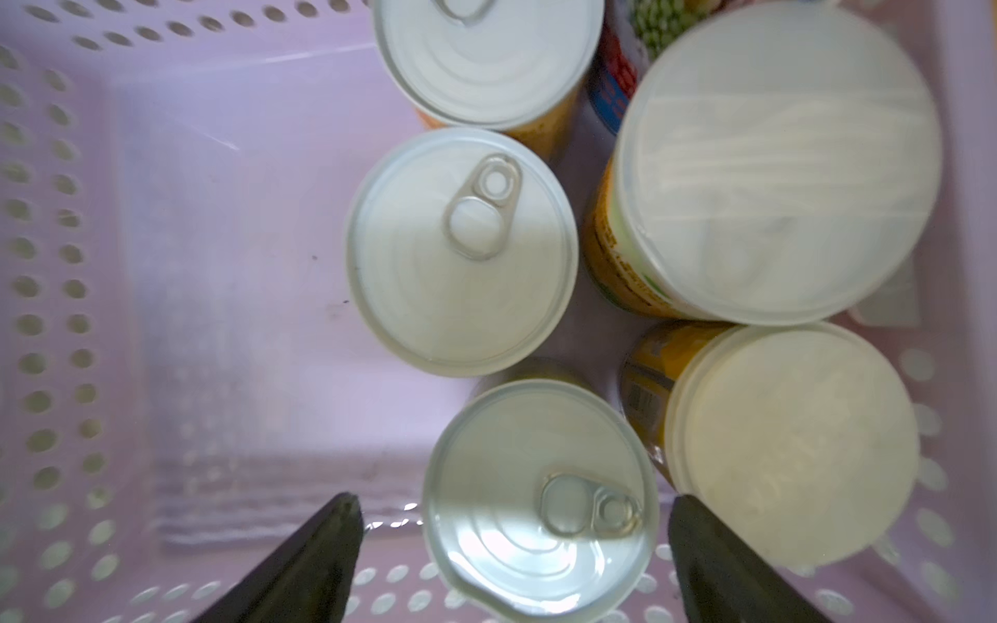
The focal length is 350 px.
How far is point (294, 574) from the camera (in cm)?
7.2
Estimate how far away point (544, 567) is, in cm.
11.2
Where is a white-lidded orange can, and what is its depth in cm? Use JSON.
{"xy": [486, 63], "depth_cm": 11.3}
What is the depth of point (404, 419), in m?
0.176
